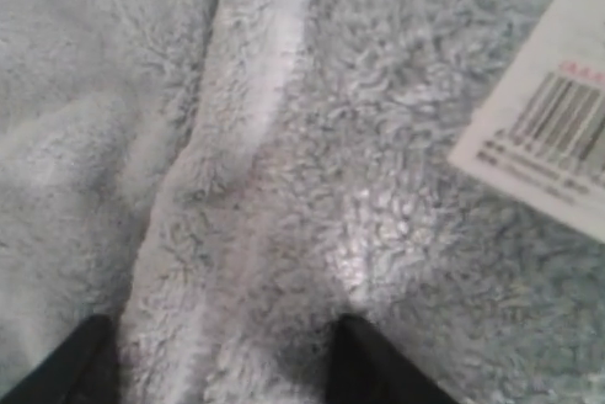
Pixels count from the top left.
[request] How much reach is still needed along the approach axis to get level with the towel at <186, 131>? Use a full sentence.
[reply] Counting only the direction the gripper points, the towel at <186, 131> is ahead of the jaw tips by 2.8cm.
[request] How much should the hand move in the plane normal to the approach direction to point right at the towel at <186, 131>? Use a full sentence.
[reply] In the tool frame, pointing the fingers straight at the towel at <186, 131> calls for a shift of 0.9cm left and 4.0cm up.
